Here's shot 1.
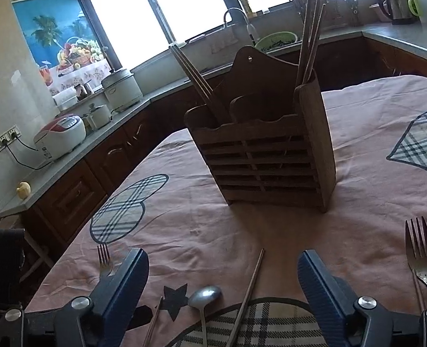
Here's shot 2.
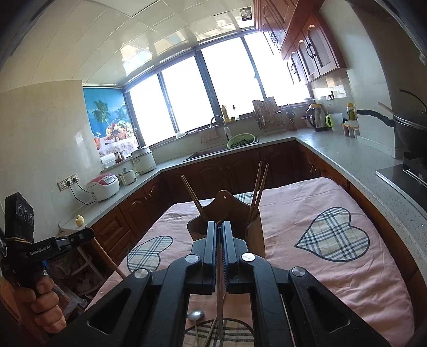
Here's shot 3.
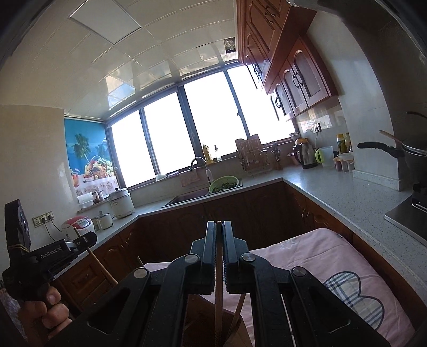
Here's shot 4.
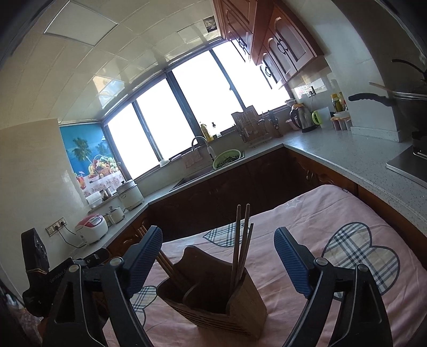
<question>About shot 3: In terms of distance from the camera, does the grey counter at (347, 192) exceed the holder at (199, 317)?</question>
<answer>Yes.</answer>
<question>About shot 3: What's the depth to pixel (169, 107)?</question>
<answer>Looks like 2067 millimeters.</answer>
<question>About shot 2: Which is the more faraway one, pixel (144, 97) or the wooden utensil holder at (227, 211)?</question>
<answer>That would be pixel (144, 97).</answer>
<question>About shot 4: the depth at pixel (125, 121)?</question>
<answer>About 2140 millimeters.</answer>
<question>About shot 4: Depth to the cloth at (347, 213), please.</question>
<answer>Approximately 322 millimeters.</answer>
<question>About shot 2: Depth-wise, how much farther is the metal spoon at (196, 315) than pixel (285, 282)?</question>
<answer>It's 196 millimeters farther away.</answer>
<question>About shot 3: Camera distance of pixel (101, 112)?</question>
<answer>Its depth is about 1860 millimeters.</answer>
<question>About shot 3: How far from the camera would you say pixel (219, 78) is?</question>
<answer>The camera is 1903 millimeters from pixel (219, 78).</answer>
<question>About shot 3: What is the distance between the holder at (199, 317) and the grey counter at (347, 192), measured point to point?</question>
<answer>I'd say 746 millimeters.</answer>
